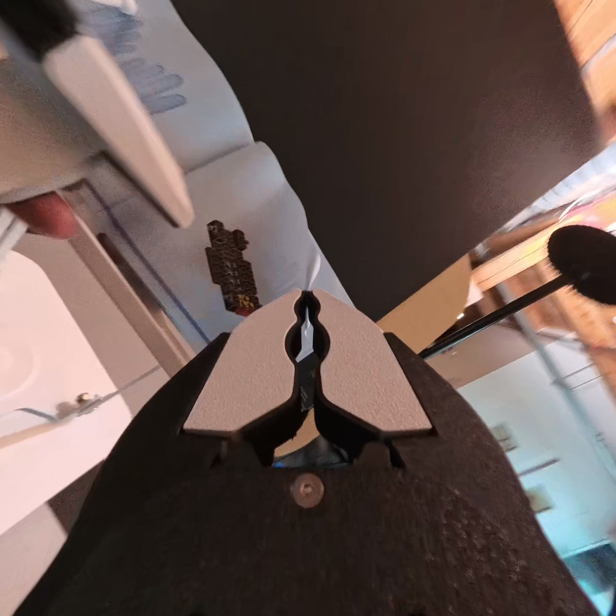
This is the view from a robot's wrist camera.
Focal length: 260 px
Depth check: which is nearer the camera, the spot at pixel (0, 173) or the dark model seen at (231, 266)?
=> spot at pixel (0, 173)
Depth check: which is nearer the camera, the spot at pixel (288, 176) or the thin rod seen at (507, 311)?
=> spot at pixel (288, 176)
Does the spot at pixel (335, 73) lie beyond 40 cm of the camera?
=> No
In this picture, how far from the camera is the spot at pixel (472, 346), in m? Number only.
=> 4.790
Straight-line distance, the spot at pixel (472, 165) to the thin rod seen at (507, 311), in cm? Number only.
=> 122.5
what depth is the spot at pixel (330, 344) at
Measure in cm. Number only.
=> 9.1
